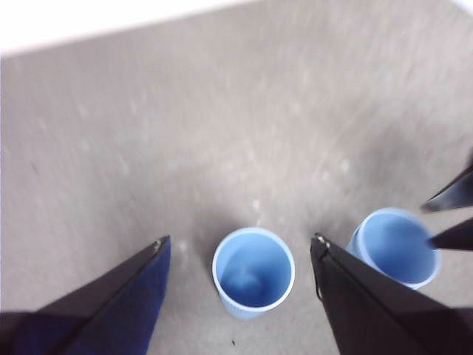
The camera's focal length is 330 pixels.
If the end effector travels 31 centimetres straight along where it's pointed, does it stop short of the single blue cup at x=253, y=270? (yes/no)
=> no
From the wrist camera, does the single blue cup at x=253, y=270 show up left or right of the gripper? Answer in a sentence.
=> From the hand's current position, the single blue cup at x=253, y=270 is to the right.
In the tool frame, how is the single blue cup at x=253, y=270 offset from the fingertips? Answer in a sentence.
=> The fingertips will meet the single blue cup at x=253, y=270 after a gripper-frame move of 1.4 centimetres right, 19.1 centimetres down and 24.8 centimetres forward.
